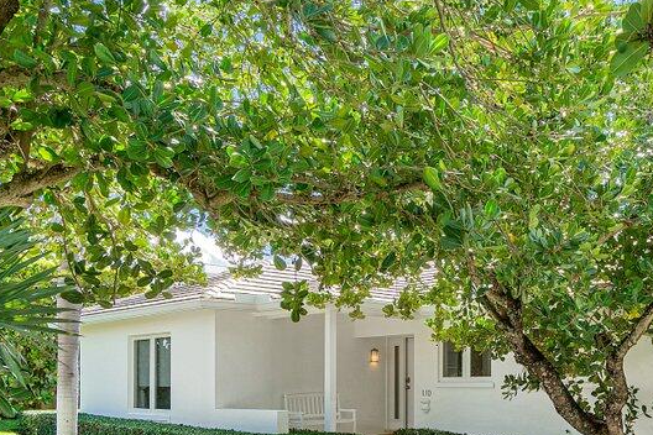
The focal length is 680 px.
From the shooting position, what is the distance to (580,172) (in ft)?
16.3

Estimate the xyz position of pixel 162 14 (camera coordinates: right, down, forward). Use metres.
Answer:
(-1.48, -1.97, 7.52)

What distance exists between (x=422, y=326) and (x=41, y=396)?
11475mm

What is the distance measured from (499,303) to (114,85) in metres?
5.94

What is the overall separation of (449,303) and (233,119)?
133 inches

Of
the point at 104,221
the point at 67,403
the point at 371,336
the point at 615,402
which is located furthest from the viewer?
the point at 371,336

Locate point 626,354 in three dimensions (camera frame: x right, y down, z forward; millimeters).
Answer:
(4489, 2053, 9406)

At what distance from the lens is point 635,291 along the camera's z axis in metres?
7.67

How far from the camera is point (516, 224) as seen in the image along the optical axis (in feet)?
15.3

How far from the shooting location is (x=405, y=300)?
843cm

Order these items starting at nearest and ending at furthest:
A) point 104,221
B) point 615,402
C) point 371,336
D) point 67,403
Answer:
point 104,221 < point 615,402 < point 67,403 < point 371,336

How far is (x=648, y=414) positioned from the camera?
9.88 m

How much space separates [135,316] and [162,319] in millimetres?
782

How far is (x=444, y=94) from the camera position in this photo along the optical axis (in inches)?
177

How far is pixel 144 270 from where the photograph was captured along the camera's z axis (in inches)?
244

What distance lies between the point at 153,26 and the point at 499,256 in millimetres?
3454

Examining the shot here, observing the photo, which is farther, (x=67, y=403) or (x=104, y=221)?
(x=67, y=403)

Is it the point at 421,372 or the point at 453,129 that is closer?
the point at 453,129

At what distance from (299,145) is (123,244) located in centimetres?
209

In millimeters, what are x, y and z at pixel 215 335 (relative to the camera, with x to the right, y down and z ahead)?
(-2299, 2726, 16407)

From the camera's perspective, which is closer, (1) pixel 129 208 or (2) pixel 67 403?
(1) pixel 129 208

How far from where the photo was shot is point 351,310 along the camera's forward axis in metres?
8.34

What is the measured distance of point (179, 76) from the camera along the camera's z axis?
6293mm
